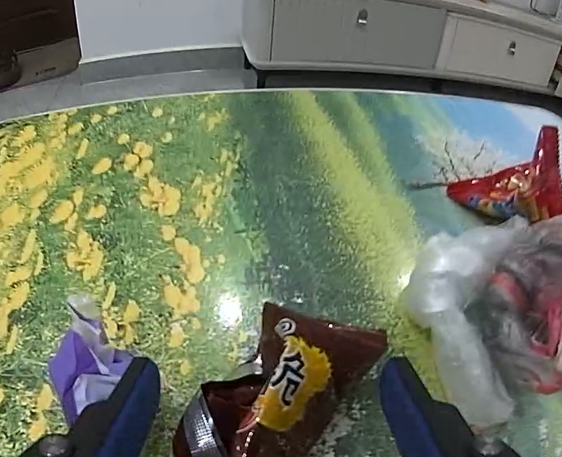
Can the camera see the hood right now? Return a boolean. false
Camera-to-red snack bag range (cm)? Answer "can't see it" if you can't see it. 20
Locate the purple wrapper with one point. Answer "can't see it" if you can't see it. [83, 373]
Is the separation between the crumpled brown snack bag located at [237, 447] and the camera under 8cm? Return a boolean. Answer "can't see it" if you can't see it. false
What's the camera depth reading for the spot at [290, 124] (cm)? 28
